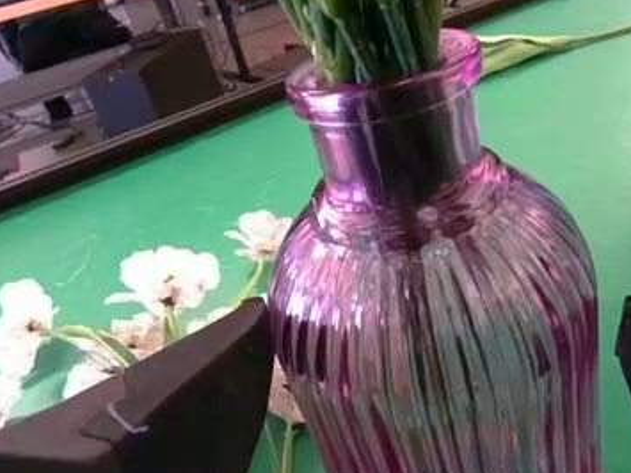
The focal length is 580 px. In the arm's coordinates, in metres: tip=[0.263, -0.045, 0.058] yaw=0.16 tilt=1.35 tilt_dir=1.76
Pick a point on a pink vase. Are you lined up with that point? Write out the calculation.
Pink vase: at (432, 304)
Going straight down, the gripper lands at: (453, 324)
Offset right in the picture ≈ -0.002 m
Offset up in the picture ≈ -0.015 m (measured in the arm's xy plane; from this camera angle, the point appears above the landing spot)
Picture right, in the arm's axes = (cos(yaw), sin(yaw)) = (cos(0.16), sin(0.16)) = (0.987, 0.159)
Picture up, in the arm's axes = (-sin(yaw), cos(yaw)) = (-0.159, 0.987)
Move = offset right · picture right + offset up · picture up = -0.002 · (0.987, 0.159) + (-0.015) · (-0.159, 0.987) = (0.000, -0.015) m
New position = tip + move = (0.263, -0.045) + (0.000, -0.015) = (0.263, -0.060) m
Distance to move = √(0.000² + (-0.015)²) = 0.015 m
Lined up (within 0.02 m)? 0.015 < 0.02, so yes
